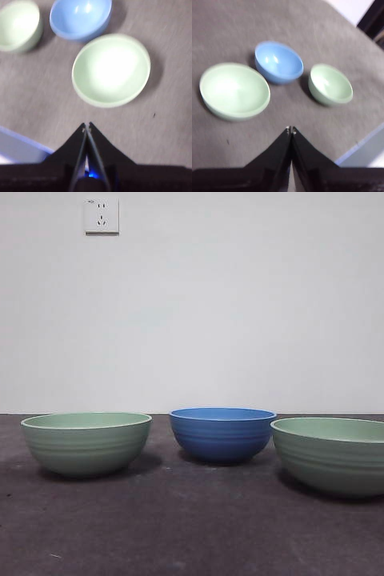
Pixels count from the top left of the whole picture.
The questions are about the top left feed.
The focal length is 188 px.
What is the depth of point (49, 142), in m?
0.371
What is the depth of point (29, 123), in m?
0.397
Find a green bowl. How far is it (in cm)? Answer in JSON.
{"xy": [111, 69], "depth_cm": 38.3}
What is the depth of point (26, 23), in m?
0.491
